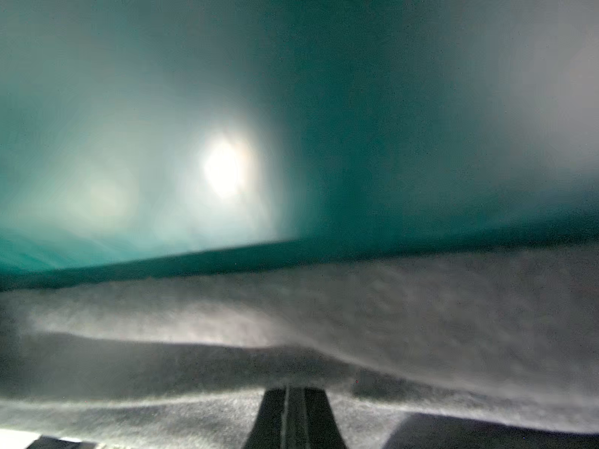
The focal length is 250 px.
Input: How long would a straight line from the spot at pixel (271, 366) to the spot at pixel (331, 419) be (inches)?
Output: Somewhere around 1.0 in.
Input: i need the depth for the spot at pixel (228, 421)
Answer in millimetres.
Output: Roughly 119 mm from the viewpoint.
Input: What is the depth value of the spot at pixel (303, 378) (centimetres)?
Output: 8.6 cm or so.
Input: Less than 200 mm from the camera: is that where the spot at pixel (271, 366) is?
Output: yes
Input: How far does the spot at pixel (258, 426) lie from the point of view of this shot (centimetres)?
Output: Maybe 6.7 cm.
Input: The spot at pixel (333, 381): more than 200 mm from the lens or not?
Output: no
